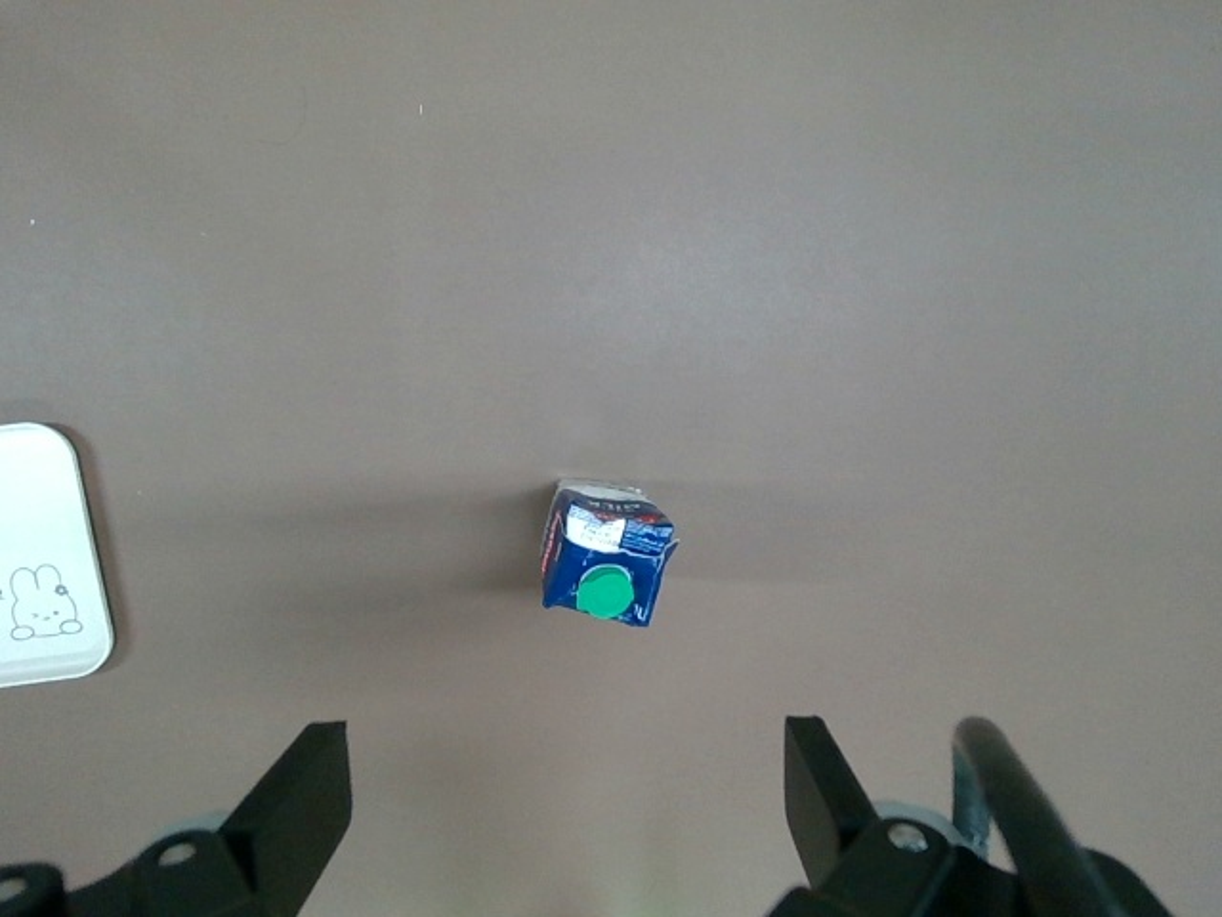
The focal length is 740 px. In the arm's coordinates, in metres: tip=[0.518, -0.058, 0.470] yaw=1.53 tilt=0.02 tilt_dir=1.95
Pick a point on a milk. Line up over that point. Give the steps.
Milk: at (606, 556)
Spot straight below the gripper: (586, 509)
Offset right in the image ≈ 0.012 m
Offset up in the image ≈ -0.027 m
Image right, in the arm's axes = (cos(yaw), sin(yaw)) = (cos(1.53), sin(1.53)) = (0.041, 0.999)
Image up, in the arm's axes = (-sin(yaw), cos(yaw)) = (-0.999, 0.041)
Move = offset right × image right + offset up × image up = 0.012 × (0.041, 0.999) + (-0.027) × (-0.999, 0.041) = (0.027, 0.011) m
Goal = tip + move = (0.518, -0.058) + (0.027, 0.011) = (0.545, -0.047) m
Distance to move = √(0.027² + 0.011²) = 0.029 m
Lined up before moving (within 0.02 m)? 0.029 ≥ 0.02, so no
